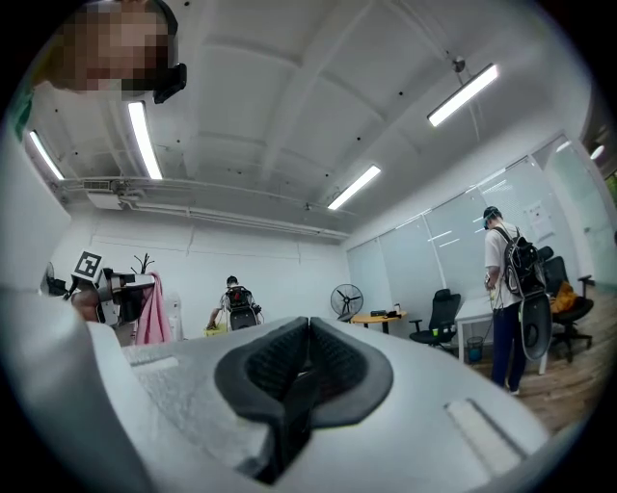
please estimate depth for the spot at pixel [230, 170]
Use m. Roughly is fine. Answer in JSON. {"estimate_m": 3.02}
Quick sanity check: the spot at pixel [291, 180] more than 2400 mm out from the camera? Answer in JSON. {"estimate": true}
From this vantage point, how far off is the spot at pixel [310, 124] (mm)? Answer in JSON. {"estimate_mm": 2235}
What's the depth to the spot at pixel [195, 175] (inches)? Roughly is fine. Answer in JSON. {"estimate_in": 108}
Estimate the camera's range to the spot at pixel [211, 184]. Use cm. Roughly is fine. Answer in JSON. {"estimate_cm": 226}
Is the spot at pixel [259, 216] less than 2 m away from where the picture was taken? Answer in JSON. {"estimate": false}
